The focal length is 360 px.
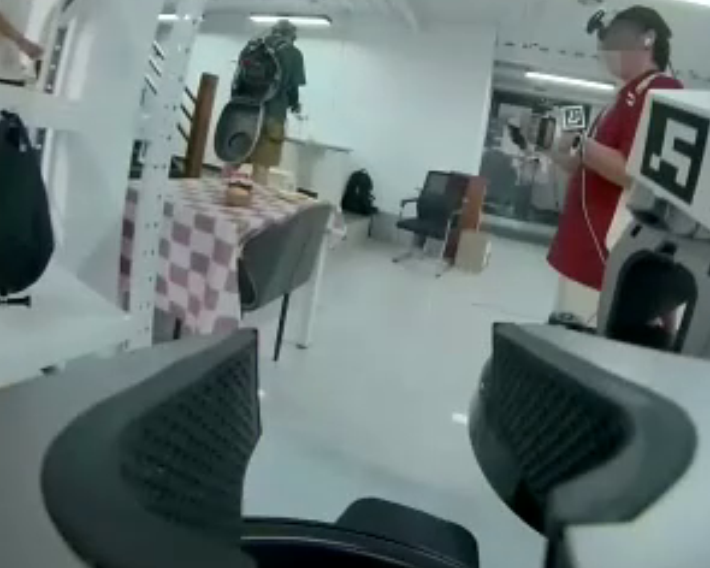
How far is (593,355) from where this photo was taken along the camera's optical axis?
0.069 m

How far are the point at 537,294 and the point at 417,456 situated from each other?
2448 millimetres

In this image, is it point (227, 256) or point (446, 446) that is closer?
point (227, 256)

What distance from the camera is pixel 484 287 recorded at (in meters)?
3.365

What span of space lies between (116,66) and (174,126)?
48.2 centimetres

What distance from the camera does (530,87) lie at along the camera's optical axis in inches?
167.91

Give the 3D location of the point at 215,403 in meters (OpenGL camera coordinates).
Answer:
(-0.031, -0.029, -0.085)

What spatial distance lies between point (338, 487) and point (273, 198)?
3.580 feet

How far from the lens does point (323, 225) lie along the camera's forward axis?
1578 millimetres

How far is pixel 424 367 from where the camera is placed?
6.515 feet

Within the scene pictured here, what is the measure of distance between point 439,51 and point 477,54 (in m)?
0.466

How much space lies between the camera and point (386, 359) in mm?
2007

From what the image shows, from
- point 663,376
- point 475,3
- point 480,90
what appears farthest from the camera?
point 480,90

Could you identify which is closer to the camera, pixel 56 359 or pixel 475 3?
pixel 56 359

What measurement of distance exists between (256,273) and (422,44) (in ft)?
12.368

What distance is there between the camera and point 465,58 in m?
3.517

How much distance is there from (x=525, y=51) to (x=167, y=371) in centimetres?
527.1

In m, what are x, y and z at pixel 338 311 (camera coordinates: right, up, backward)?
(-0.109, -0.182, -2.463)

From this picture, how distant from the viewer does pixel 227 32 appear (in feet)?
12.063

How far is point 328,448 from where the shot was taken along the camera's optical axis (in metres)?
1.364

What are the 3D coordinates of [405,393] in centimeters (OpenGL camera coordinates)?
(22.6, -51.0, -174.4)

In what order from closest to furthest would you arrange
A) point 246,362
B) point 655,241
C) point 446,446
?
point 246,362 < point 655,241 < point 446,446

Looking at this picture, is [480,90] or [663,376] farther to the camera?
[480,90]
